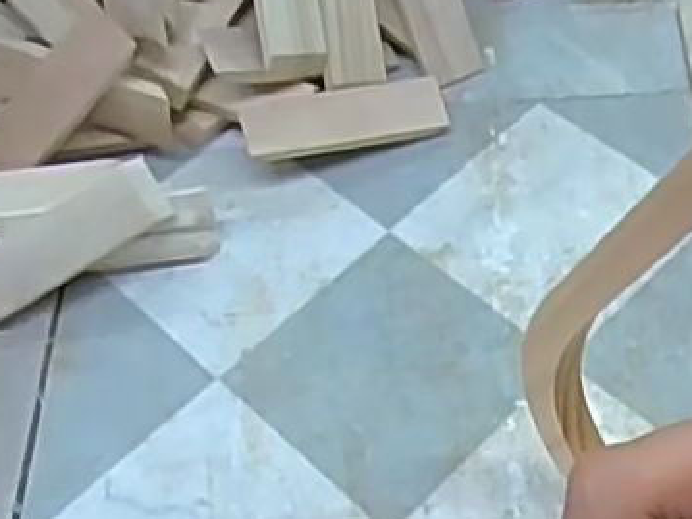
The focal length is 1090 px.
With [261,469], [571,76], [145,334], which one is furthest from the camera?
[571,76]

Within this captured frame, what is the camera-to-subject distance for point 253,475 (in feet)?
1.456

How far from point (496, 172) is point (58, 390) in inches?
8.82

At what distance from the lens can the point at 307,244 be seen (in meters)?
0.511

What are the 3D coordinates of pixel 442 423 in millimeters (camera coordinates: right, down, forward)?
(40, 68, 448)

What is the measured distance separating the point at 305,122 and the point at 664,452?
0.362 metres

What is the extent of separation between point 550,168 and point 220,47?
16.8cm

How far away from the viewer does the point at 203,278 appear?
506 millimetres

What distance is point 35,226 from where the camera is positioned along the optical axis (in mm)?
503

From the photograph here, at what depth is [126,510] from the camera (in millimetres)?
441

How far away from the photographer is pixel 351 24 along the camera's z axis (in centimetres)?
54.7

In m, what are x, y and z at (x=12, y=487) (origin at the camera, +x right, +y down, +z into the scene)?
(-0.137, 0.094, 0.455)

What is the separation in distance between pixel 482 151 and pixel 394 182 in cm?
4.6

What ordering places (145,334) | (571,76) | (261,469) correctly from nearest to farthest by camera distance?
(261,469)
(145,334)
(571,76)

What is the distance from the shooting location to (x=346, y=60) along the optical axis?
545mm

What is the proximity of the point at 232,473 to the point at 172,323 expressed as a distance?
0.081 m

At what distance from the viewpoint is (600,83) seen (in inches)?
21.69

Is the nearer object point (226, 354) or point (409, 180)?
point (226, 354)

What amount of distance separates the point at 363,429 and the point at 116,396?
4.28 inches

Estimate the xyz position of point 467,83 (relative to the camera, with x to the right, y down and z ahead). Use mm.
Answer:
(62, -89, 561)

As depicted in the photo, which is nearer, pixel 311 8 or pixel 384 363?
pixel 384 363

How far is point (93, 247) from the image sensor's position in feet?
1.636

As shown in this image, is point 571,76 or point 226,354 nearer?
point 226,354
